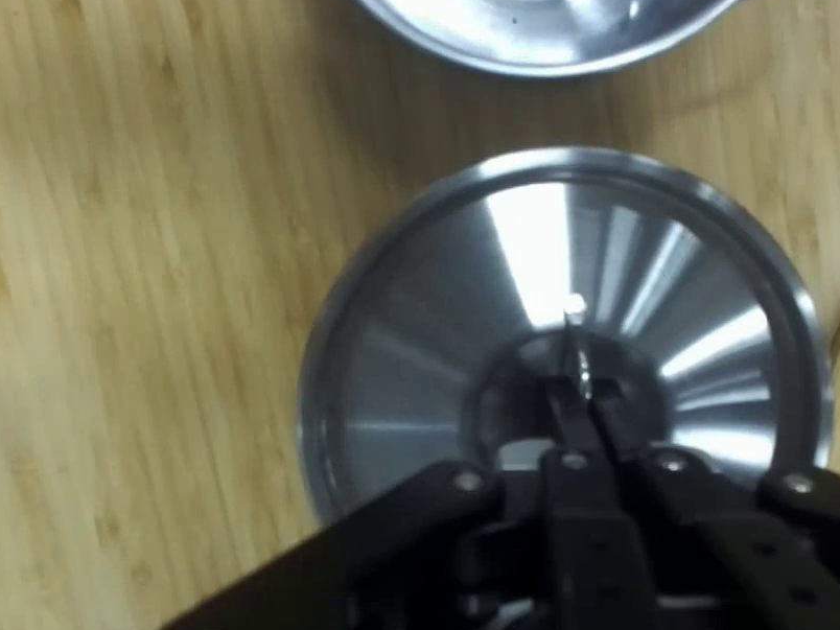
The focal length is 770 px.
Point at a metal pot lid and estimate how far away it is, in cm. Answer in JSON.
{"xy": [564, 230], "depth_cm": 16.7}
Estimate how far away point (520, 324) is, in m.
0.169
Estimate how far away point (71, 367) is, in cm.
25.8
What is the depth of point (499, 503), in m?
0.119
